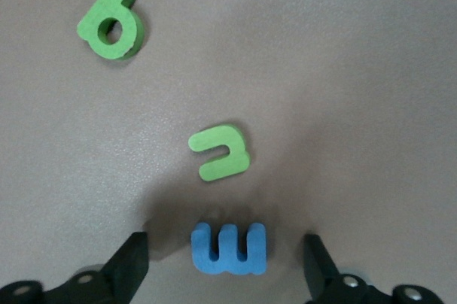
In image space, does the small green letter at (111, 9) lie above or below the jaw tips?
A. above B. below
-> A
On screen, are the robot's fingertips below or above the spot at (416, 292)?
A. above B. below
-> A
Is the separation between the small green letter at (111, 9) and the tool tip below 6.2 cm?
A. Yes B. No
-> B
